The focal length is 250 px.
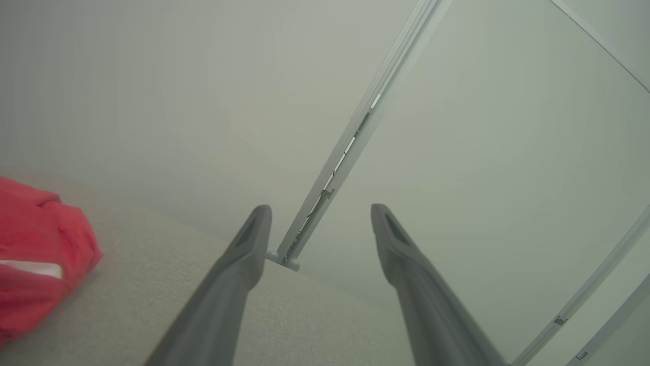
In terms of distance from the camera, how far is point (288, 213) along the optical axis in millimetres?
714

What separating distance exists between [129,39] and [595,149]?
4.324ft

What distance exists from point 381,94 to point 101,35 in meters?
0.685

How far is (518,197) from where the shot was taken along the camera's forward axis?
29.73 inches

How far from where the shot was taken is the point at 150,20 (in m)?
0.560

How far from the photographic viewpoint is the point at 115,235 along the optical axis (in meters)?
0.329

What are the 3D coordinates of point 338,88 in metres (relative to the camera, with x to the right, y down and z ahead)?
(0.039, -0.231, 0.644)

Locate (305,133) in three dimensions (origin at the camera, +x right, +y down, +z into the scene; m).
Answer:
(-0.048, -0.118, 0.664)

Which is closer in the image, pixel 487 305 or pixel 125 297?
pixel 125 297

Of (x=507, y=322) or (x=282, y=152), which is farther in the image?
(x=507, y=322)

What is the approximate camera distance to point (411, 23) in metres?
0.619

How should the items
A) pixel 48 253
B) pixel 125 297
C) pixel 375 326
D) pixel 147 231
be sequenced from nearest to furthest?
pixel 48 253 → pixel 125 297 → pixel 147 231 → pixel 375 326

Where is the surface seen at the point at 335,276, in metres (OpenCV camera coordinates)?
(0.038, 0.301, 0.777)

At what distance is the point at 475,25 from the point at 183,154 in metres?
0.823

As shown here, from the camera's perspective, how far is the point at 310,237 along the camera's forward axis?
741 mm

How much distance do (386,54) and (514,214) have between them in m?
0.622

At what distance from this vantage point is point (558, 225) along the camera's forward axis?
2.582 feet

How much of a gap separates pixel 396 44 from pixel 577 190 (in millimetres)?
733

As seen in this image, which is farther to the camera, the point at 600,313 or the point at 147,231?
the point at 600,313

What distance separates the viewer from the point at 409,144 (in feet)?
2.284

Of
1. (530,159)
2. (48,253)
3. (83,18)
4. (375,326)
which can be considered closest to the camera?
(48,253)

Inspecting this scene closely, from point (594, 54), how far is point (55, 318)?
119.9 centimetres

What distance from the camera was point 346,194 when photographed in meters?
0.718
